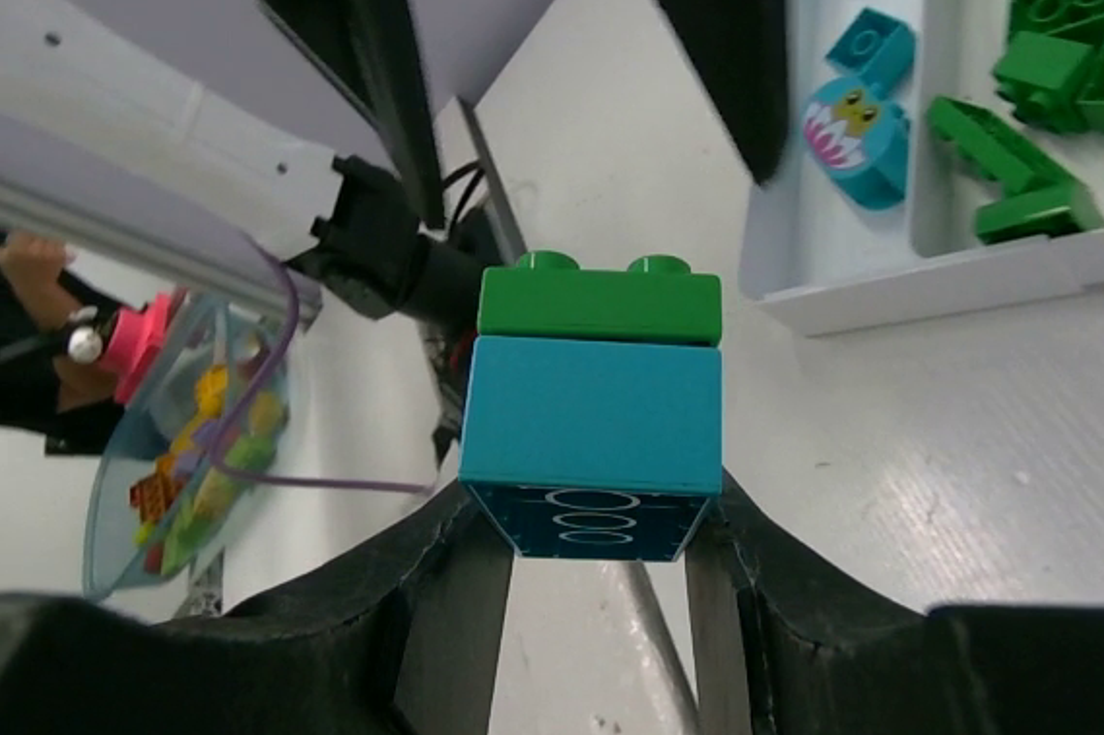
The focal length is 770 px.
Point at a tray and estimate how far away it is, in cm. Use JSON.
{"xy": [912, 280], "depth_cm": 29.2}
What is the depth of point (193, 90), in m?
0.422
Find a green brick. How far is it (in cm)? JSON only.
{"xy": [654, 303], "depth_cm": 10.1}
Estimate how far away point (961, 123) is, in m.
0.302
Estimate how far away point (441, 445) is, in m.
0.581
